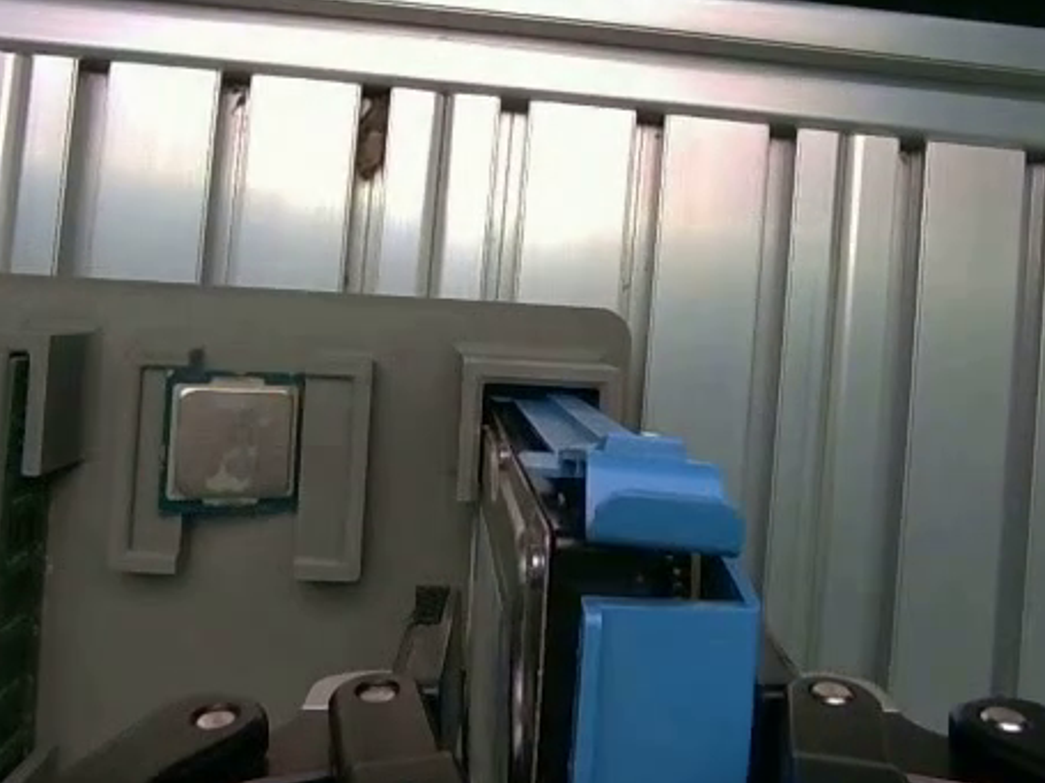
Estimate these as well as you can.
[INFO] depth to the processor chip: 9 in
